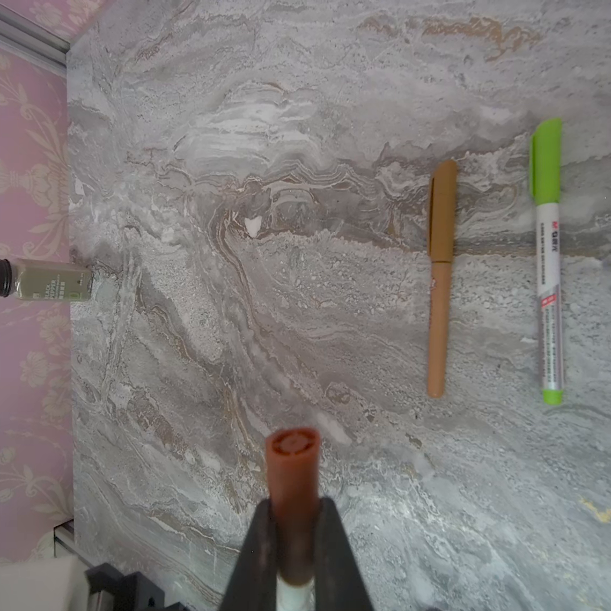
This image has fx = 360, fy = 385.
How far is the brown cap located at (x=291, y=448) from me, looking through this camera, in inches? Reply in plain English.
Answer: The z-distance from the camera to the brown cap located at (x=291, y=448) is 3.2in.
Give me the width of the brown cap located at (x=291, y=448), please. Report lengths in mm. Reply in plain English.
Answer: The real width of the brown cap located at (x=291, y=448) is roughly 11mm.
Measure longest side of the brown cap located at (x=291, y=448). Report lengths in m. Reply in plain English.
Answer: The estimate for the length of the brown cap located at (x=291, y=448) is 0.036m.
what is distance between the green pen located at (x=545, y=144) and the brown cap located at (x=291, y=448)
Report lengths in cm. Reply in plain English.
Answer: The actual distance between the green pen located at (x=545, y=144) and the brown cap located at (x=291, y=448) is close to 20.7cm.
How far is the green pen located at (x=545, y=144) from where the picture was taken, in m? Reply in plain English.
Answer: From the lens, the green pen located at (x=545, y=144) is about 0.192m away.
